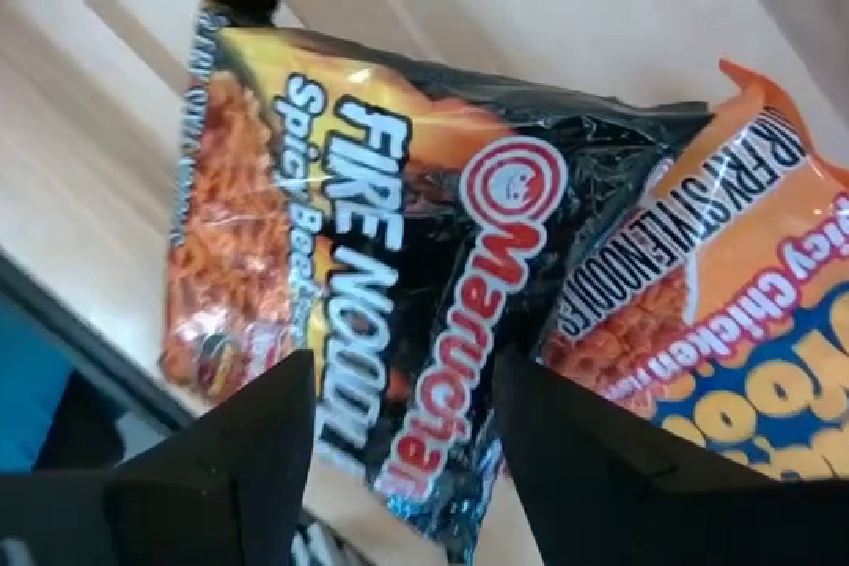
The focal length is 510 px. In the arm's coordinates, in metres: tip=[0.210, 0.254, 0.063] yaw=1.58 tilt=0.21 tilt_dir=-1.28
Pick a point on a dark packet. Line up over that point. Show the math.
Dark packet: at (370, 236)
Spot straight below the gripper: (418, 347)
Offset right in the picture: about -0.012 m
Offset up in the picture: about 0.024 m
Picture right, in the arm's axes = (cos(yaw), sin(yaw)) = (cos(1.58), sin(1.58)) = (-0.009, 1.000)
Picture up, in the arm's axes = (-sin(yaw), cos(yaw)) = (-1.000, -0.009)
Move = offset right * picture right + offset up * picture up = -0.012 * (-0.009, 1.000) + 0.024 * (-1.000, -0.009) = (-0.024, -0.012) m
Target = tip + move = (0.210, 0.254) + (-0.024, -0.012) = (0.186, 0.242) m
Distance to move = sqrt((-0.024)^2 + (-0.012)^2) = 0.027 m
Lined up to begin with (within 0.02 m)? 0.027 >= 0.02, so no
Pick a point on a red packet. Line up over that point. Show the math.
Red packet: at (731, 315)
Spot straight below the gripper: (418, 347)
Offset right in the picture: about 0.074 m
Offset up in the picture: about 0.004 m
Picture right, in the arm's axes = (cos(yaw), sin(yaw)) = (cos(1.58), sin(1.58)) = (-0.009, 1.000)
Picture up, in the arm's axes = (-sin(yaw), cos(yaw)) = (-1.000, -0.009)
Move = offset right * picture right + offset up * picture up = 0.074 * (-0.009, 1.000) + 0.004 * (-1.000, -0.009) = (-0.005, 0.074) m
Target = tip + move = (0.210, 0.254) + (-0.005, 0.074) = (0.205, 0.328) m
Distance to move = sqrt((-0.005)^2 + 0.074^2) = 0.074 m
Lined up to begin with (within 0.02 m)? 0.074 >= 0.02, so no
